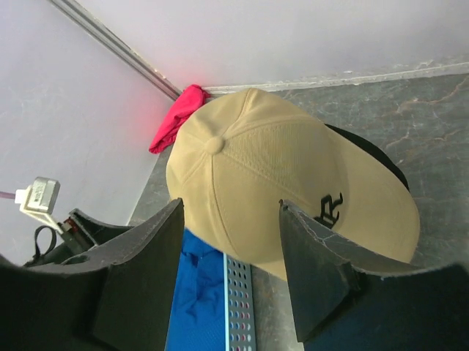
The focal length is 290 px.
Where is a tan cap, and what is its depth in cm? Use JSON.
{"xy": [250, 151], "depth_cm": 22.8}
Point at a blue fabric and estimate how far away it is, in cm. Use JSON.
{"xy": [198, 310], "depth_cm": 45.1}
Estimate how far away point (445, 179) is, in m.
0.373
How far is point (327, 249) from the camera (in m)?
0.083
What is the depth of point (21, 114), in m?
0.646
